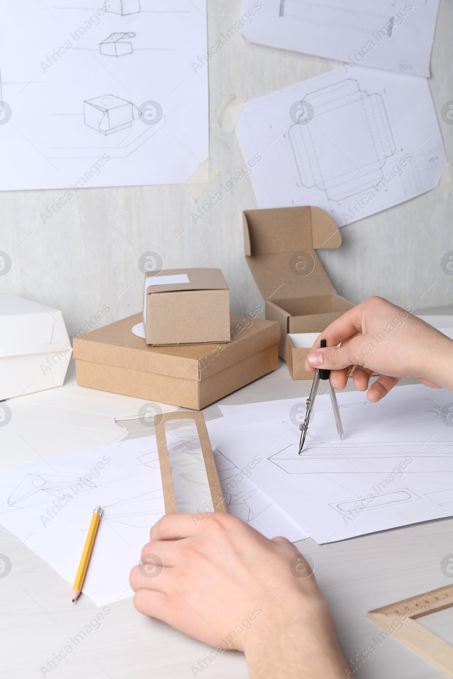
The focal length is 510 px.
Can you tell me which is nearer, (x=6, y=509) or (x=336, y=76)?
(x=6, y=509)

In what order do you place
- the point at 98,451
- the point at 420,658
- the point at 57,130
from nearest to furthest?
1. the point at 420,658
2. the point at 98,451
3. the point at 57,130

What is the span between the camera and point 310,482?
2.18 ft

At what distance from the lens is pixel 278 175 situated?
1.33m

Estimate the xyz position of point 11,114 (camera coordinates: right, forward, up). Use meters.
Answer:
(-0.45, 1.06, 0.47)

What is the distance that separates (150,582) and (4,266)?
87cm

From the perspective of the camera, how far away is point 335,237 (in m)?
1.34

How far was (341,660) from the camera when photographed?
0.40m

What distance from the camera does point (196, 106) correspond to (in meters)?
1.21

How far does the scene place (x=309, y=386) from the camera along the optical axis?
102 centimetres

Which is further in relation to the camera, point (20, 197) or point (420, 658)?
point (20, 197)

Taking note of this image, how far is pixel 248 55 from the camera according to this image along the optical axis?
125cm

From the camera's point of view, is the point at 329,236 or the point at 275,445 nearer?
the point at 275,445

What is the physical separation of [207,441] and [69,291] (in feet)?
2.12

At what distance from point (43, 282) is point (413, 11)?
120 cm

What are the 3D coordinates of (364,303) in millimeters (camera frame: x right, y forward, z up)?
(218, 813, 57)

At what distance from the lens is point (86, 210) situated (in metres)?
1.17

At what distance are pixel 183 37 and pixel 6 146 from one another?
470 mm

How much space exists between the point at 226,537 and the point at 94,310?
859mm

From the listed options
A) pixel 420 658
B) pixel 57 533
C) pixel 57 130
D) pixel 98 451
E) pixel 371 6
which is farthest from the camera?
pixel 371 6

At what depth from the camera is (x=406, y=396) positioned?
0.94 meters

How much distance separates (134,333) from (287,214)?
56 centimetres

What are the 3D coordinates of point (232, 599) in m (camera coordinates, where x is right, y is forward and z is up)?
(0.01, 0.44, -0.22)
